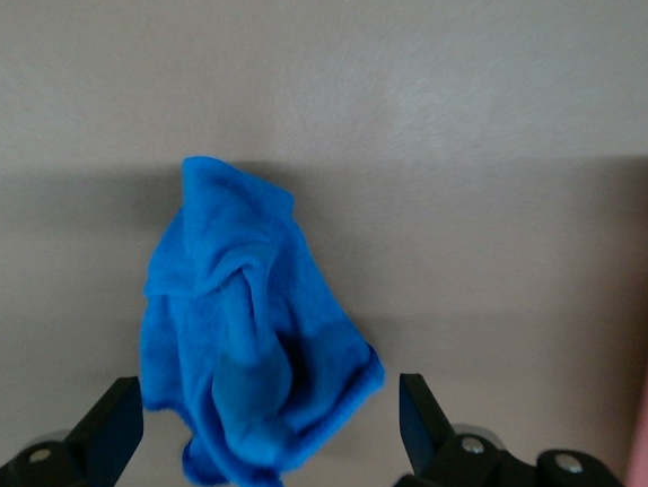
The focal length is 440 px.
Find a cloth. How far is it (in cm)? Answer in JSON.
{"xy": [253, 351], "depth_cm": 15.5}
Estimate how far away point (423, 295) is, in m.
0.205
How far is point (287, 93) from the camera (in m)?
0.190
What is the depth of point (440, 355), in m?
0.210
